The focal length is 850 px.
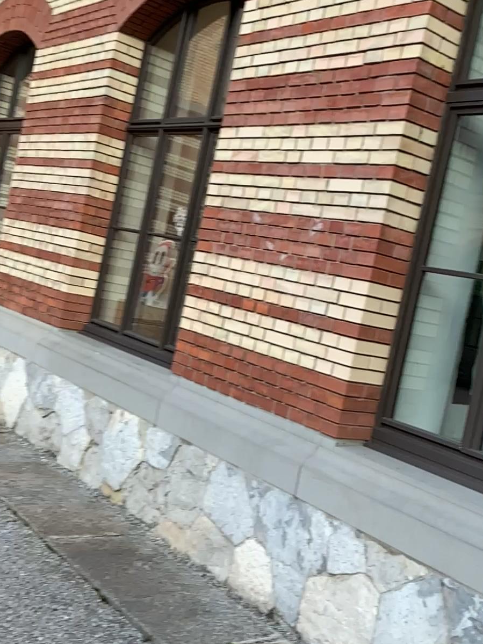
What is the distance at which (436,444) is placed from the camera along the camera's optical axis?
394cm

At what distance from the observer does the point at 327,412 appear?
13.6 ft

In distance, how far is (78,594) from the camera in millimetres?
4011

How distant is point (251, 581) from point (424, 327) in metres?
1.57

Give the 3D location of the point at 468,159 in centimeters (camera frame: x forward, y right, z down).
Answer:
(425, 114, -82)

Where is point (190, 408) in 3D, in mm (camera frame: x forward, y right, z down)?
(4912, -290, 497)

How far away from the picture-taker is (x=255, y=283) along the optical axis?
4.68m

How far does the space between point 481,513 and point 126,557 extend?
2.00m

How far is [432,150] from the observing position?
4.06 metres

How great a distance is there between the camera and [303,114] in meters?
4.53

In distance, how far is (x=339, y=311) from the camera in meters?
4.18

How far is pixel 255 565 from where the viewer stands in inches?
166

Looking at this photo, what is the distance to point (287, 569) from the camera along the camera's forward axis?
406cm

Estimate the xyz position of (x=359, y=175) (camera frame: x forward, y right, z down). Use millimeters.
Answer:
(4139, 579, -718)
